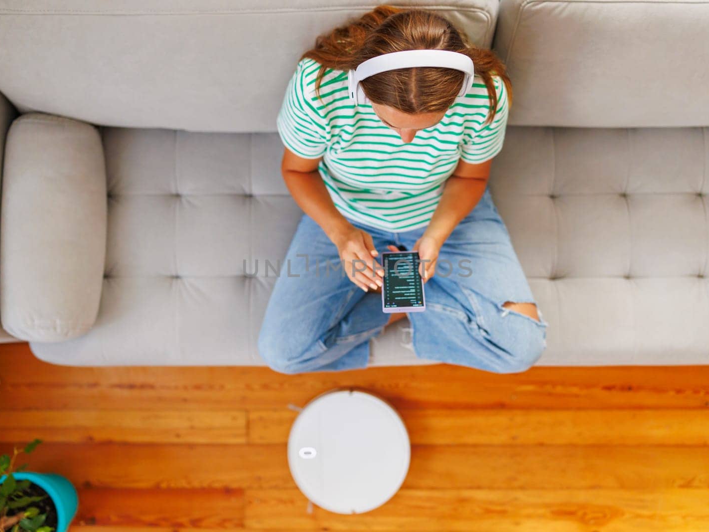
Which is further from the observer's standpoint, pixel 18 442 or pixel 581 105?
pixel 18 442

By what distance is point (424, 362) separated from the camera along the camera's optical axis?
3.97 feet

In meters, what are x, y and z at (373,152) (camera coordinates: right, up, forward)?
(0.04, 0.21, 0.97)

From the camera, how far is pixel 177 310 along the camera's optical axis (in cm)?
118

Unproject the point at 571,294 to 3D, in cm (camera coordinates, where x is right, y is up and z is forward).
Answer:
(50, -7, 118)

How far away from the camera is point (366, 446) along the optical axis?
1.31 meters

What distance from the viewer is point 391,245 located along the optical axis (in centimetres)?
113

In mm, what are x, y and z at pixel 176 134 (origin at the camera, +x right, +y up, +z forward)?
(-431, 318, 1246)

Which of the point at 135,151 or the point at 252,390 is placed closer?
the point at 135,151

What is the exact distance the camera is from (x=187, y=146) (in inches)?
48.7

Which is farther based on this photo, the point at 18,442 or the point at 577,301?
the point at 18,442

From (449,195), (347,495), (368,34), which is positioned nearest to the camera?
(368,34)

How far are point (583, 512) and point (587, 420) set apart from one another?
244 mm

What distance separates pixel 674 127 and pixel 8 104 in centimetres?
152

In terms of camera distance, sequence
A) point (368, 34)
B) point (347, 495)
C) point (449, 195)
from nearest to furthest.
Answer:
point (368, 34), point (449, 195), point (347, 495)

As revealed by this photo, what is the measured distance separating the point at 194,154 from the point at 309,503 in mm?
968

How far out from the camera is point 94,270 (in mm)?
1141

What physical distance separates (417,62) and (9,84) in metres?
0.86

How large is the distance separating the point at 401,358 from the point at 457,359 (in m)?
0.13

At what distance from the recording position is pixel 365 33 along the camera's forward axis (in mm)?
826

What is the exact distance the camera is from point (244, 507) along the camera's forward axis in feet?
4.67

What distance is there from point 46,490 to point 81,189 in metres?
0.77

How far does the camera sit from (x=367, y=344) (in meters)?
1.18
